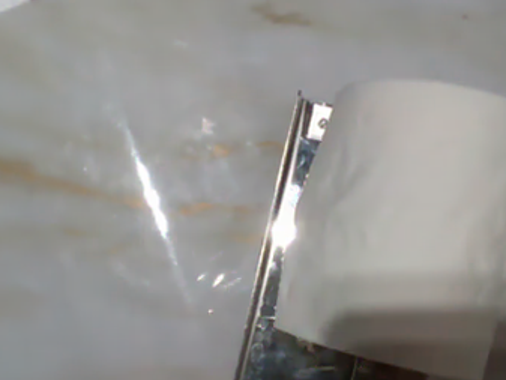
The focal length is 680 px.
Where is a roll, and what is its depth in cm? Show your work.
Location: (410, 214)
Edge pixels: (374, 360), (445, 85)
Apparent size = sqrt((445 - 374)**2 + (360 - 85)**2) = 284 px
Physical size ~ 10.6 cm
Distance from the camera = focal length * physical size / apparent size = 680 * 10.6 / 284 = 25.4 cm
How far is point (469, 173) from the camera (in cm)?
25.5
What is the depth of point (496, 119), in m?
0.255
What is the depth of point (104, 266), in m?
0.364
